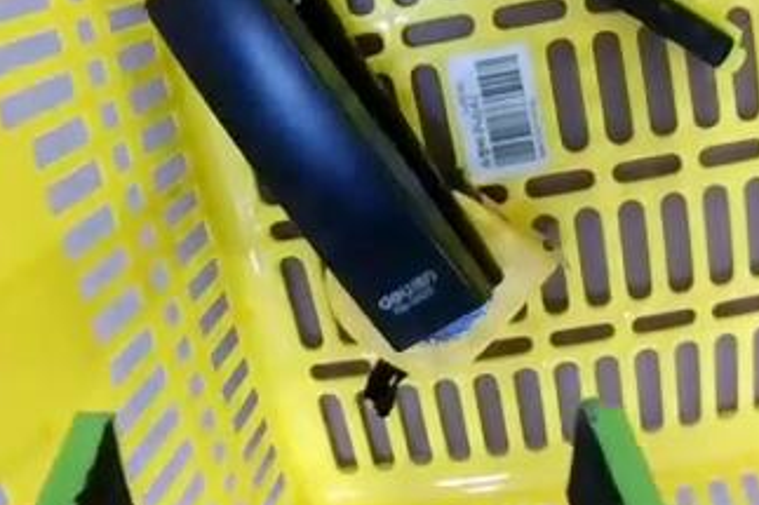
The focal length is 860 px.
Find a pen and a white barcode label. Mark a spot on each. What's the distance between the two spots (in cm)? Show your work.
Pen: at (656, 10), depth ≈ 22.5 cm
White barcode label: at (494, 92), depth ≈ 25.0 cm
Offset in the image plane ≈ 4.8 cm
Depth offset = 25.0 - 22.5 = 2.5 cm
Distance = √(offset in the image plane² + depth offset²) = √(4.8² + 2.5²) = 5.4 cm
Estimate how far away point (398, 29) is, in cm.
25.0
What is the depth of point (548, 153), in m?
0.253
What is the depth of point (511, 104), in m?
0.250
